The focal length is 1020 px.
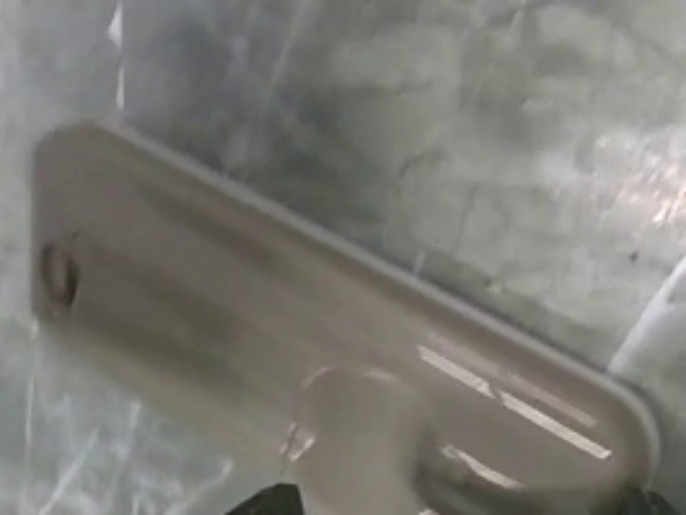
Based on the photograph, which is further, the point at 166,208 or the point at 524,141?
the point at 166,208

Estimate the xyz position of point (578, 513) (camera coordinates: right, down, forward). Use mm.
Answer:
(34, 38, 144)

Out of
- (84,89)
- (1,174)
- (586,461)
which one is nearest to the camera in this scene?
(586,461)

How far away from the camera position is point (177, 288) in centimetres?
18.4

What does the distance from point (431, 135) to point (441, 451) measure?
0.051 meters

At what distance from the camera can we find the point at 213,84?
0.198 metres

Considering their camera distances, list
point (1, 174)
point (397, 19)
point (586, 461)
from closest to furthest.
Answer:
point (586, 461) → point (397, 19) → point (1, 174)

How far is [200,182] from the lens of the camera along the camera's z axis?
0.609ft

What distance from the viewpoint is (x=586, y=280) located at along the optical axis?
154 millimetres

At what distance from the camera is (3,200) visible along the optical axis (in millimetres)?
254

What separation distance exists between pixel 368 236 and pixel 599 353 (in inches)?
1.87

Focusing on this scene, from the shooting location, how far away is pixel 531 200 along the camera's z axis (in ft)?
0.517

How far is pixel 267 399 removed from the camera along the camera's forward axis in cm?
17.6

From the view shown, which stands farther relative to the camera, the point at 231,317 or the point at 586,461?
the point at 231,317

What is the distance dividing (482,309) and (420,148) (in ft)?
0.092

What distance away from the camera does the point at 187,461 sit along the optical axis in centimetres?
23.2

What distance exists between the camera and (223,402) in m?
0.182

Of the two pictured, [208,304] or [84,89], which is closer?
[208,304]

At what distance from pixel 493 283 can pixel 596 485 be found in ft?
0.128

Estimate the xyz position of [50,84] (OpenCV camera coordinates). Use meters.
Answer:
(-0.060, -0.036, 0.231)

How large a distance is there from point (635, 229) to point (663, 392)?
0.025 meters

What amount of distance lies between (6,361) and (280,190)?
11.5 cm

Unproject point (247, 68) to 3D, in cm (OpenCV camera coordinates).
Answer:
(-1.6, -3.3, 19.2)
